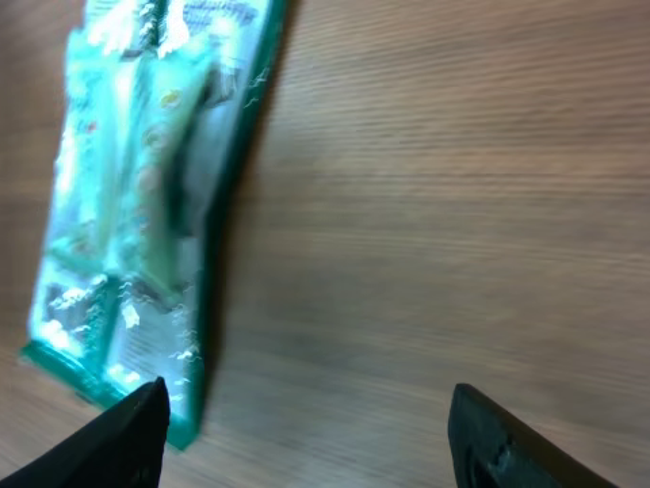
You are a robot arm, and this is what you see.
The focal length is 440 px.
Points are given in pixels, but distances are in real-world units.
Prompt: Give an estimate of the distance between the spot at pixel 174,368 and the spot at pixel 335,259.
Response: 108 mm

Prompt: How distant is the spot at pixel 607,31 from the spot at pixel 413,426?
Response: 160 mm

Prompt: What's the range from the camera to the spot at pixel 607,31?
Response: 144 mm

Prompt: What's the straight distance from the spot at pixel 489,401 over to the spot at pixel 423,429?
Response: 110 mm

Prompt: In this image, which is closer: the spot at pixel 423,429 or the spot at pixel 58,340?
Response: the spot at pixel 423,429

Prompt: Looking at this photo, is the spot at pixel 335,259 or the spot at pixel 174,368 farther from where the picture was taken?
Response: the spot at pixel 174,368

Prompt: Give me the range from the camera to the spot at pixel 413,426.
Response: 185 mm

